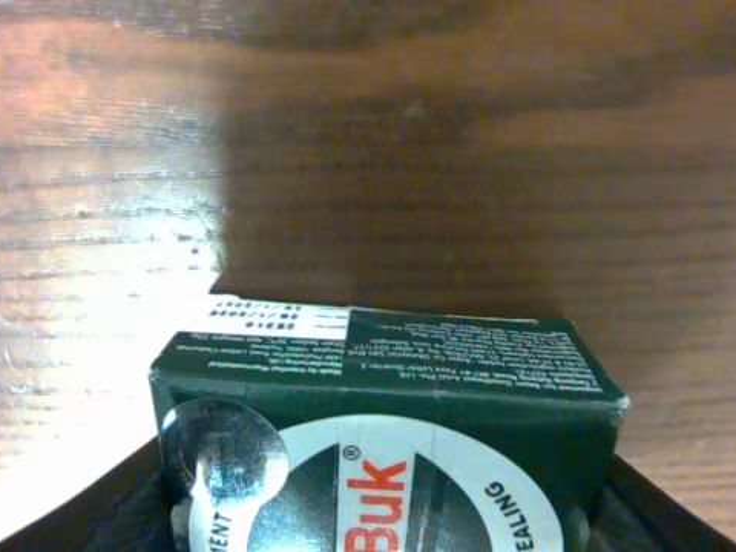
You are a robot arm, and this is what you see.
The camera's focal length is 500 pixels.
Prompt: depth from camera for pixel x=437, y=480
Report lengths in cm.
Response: About 6.7 cm

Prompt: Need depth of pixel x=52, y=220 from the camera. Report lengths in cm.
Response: About 8.2 cm

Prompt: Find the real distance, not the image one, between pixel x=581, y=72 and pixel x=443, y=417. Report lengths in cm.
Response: About 5.3 cm

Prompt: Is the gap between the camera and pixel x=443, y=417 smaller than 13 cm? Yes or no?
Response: Yes

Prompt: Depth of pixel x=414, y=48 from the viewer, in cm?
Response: About 7.0 cm

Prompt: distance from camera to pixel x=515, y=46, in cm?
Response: About 7.0 cm

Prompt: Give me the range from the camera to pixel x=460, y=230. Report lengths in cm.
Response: About 8.1 cm

